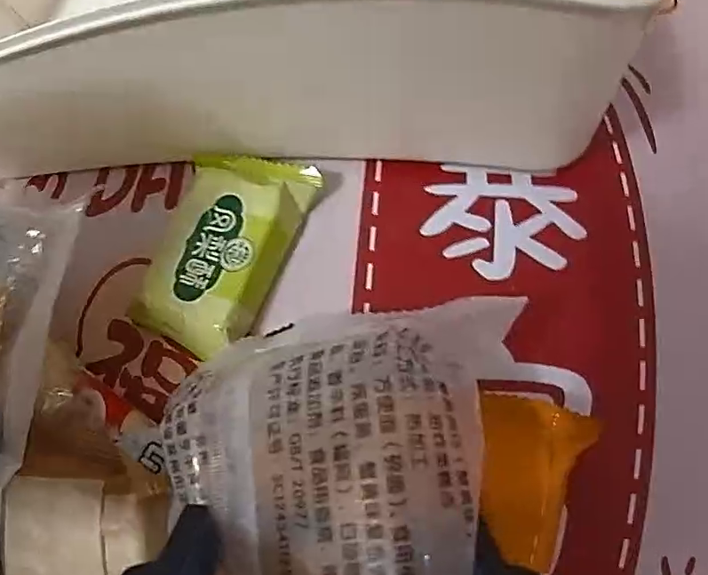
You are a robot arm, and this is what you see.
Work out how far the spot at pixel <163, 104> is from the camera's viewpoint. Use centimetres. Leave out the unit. 16.0
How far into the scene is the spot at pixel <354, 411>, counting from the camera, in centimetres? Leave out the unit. 10.5
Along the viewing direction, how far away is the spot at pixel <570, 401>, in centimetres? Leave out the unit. 14.8
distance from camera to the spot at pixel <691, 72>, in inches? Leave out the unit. 7.2
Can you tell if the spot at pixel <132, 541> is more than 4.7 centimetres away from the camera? Yes
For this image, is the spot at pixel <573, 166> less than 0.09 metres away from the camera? No
